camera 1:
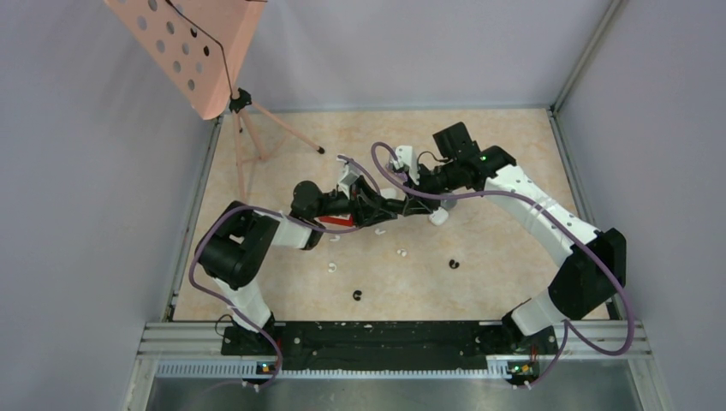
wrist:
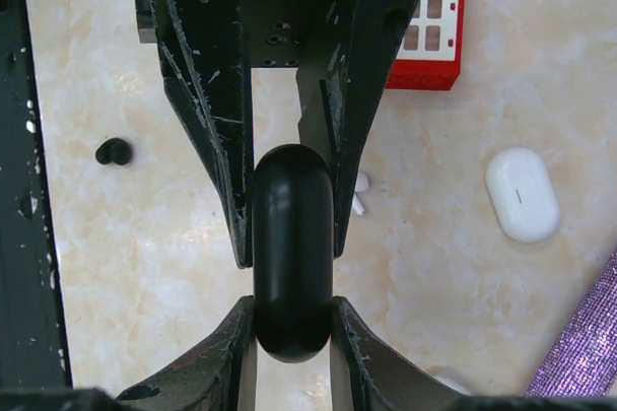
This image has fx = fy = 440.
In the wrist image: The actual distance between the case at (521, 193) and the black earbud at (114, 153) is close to two hundred ninety-eight millimetres.
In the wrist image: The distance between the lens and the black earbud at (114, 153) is three hundred thirty-six millimetres.
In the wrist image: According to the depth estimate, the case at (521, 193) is two hundred ninety-five millimetres from the camera.
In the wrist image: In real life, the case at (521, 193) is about sixty-seven millimetres long.
